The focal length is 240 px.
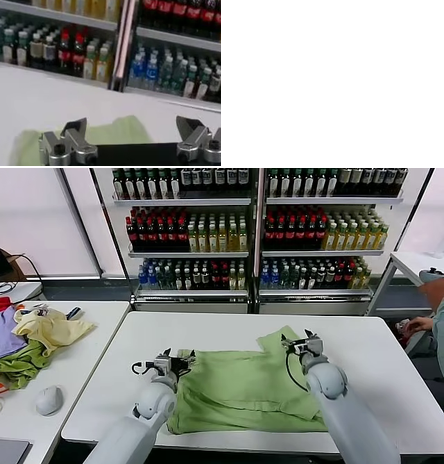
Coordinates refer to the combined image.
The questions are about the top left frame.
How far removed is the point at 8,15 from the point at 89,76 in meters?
0.620

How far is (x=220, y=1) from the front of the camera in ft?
3.496

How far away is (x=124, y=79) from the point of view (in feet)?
3.901

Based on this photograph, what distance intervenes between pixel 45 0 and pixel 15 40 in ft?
0.921

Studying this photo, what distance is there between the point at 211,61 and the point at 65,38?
81.5 centimetres

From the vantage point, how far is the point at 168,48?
1.366 m

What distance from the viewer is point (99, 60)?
1.255m

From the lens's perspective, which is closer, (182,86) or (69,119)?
(69,119)

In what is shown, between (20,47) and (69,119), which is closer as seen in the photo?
(69,119)

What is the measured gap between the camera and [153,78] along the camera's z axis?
4.062 ft

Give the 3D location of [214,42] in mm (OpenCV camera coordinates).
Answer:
(507, -199, 1104)

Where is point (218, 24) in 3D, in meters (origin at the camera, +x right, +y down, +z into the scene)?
(0.529, -0.289, 1.103)

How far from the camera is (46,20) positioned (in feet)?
4.829

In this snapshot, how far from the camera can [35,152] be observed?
0.279 metres

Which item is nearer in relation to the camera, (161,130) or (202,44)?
(161,130)

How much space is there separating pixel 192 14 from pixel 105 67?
50.9 cm

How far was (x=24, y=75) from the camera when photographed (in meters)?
0.429
